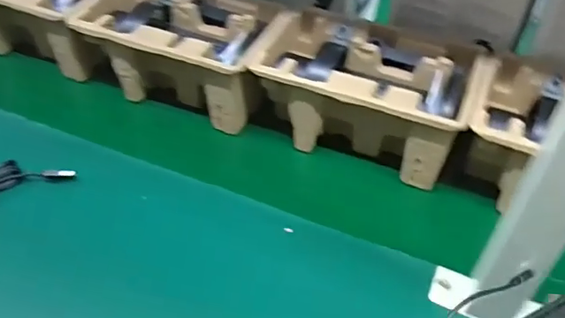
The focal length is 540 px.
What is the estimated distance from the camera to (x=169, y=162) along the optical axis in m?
0.674

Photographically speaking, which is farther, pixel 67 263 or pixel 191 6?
pixel 191 6

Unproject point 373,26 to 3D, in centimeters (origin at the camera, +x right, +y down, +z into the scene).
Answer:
(10.4, -15.3, 62.2)

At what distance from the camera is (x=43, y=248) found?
567 mm

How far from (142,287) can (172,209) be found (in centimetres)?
9.5

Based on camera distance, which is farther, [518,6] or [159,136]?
[159,136]

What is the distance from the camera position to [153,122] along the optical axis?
66.4 centimetres

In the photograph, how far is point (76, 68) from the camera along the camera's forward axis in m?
0.674

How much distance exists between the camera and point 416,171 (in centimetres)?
56.9

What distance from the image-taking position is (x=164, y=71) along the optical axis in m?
0.640

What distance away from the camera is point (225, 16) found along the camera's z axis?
0.652 metres

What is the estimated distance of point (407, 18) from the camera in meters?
0.643

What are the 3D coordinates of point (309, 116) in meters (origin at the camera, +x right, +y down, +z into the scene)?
(0.029, -0.047, 0.584)

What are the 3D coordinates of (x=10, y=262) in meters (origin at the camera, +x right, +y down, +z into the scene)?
(-0.281, 0.107, 0.547)

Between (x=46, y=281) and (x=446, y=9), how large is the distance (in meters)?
0.539

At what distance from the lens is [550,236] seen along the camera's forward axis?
15.06 inches

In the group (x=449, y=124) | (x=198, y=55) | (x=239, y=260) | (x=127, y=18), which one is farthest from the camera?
(x=239, y=260)

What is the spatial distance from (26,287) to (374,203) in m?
0.406

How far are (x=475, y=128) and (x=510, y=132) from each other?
0.031m

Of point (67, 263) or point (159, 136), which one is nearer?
point (67, 263)

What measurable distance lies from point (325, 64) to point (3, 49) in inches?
17.73

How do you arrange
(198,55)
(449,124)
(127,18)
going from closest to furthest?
(449,124) → (198,55) → (127,18)

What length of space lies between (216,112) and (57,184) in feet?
0.624
